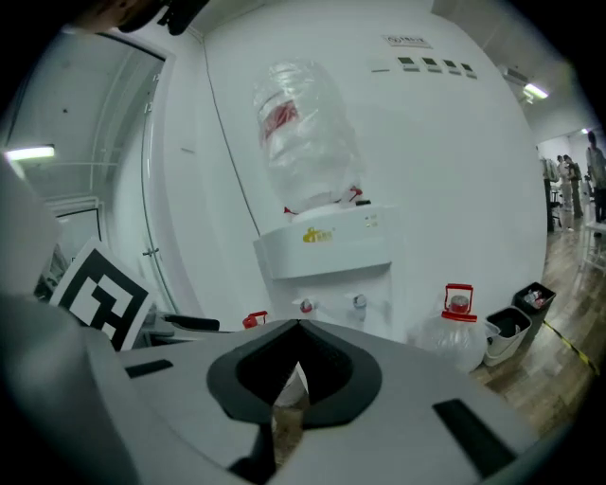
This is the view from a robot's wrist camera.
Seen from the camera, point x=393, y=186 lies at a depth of 42 cm.
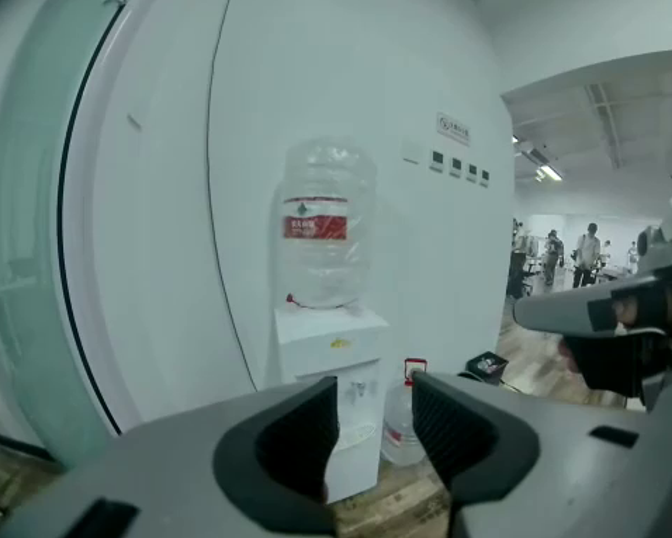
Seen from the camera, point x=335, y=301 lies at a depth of 55 cm.
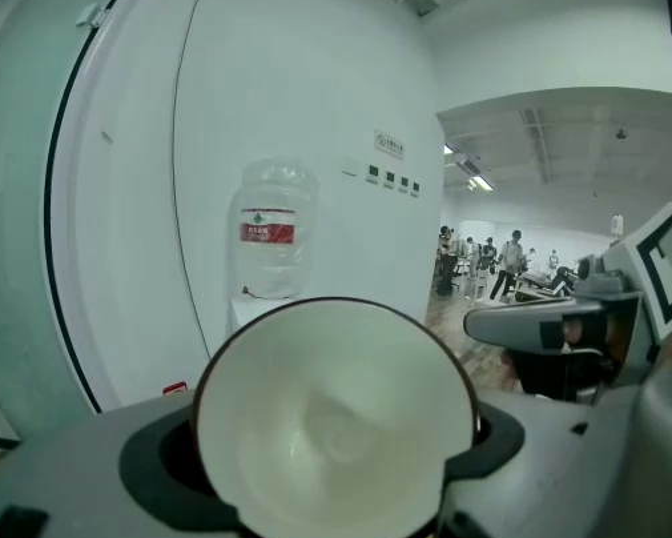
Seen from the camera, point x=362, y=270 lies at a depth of 111 cm.
